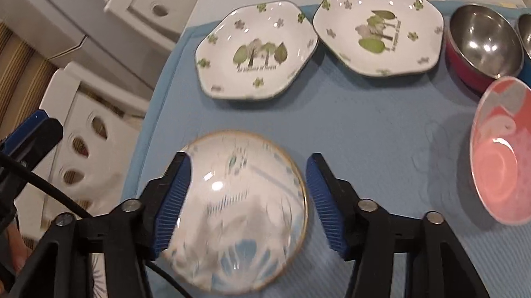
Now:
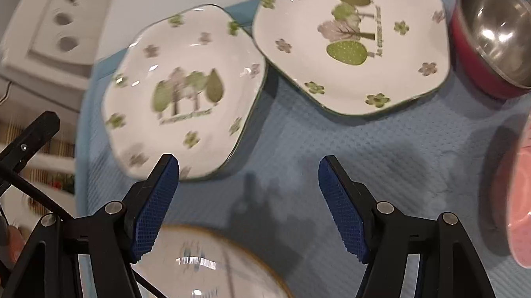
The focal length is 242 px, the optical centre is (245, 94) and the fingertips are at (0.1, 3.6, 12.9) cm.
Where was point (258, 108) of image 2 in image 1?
[307, 66]
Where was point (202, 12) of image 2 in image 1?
[281, 6]
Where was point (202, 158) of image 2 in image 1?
[265, 92]
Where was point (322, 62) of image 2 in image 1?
[354, 47]
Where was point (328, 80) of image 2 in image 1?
[355, 57]
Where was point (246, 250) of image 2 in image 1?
[283, 154]
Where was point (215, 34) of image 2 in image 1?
[287, 20]
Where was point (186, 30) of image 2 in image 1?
[267, 15]
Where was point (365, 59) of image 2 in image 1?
[382, 51]
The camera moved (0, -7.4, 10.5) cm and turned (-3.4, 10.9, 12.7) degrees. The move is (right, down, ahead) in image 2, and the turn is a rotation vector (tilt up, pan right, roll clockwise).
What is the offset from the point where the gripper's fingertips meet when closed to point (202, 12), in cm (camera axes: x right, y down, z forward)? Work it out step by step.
In image 1: (281, 6)
Lens distortion: too large to triangulate
Estimated depth ~ 24.1 cm
Right of the camera ~ -4.5 cm
Down from the camera ~ -8.6 cm
Offset = (right, down, depth) - fingertips = (-4.5, -8.6, 24.1) - (0.1, 3.6, 12.9) = (-4.6, -12.2, 11.2) cm
Would closing now pinch that exact spot? no
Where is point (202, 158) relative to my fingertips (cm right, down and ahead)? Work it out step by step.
In image 1: (265, 92)
Lens distortion: small
With the camera's turn undone = (265, 92) rotated by (3.4, -10.9, -12.7) degrees = (217, 78)
Shift in y = 78 - 158 = -80 px
Pixels from centre = 78 - 94 = -16 px
Depth = (focal length * move down - pixels from centre * move ahead) / shift = (242 * (-7.4) - (-16) * 10.5) / (-80) = (-1790.8 - (-168)) / (-80) = -1622.8 / (-80) = 20.3 cm
Right of the camera ~ -3.7 cm
Down from the camera ~ 5.5 cm
Offset = (right, down, depth) - fingertips = (-3.7, 5.5, 20.3) - (0.1, 3.6, 12.9) = (-3.8, 1.9, 7.4) cm
Would closing now pinch that exact spot? no
